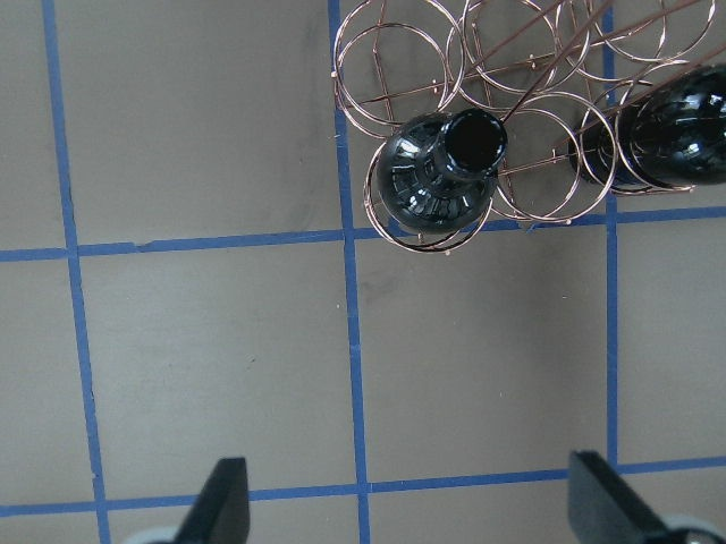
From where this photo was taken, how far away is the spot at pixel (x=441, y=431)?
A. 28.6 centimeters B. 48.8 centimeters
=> B
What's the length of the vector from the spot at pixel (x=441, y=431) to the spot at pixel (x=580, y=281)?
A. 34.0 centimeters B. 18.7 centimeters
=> B
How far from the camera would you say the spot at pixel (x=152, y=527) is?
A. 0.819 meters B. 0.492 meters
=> B
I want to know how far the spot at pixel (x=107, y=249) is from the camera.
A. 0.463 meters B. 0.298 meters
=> A
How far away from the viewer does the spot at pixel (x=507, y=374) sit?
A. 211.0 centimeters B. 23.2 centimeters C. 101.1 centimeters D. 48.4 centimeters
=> D
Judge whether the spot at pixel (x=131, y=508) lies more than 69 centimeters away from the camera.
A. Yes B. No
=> B
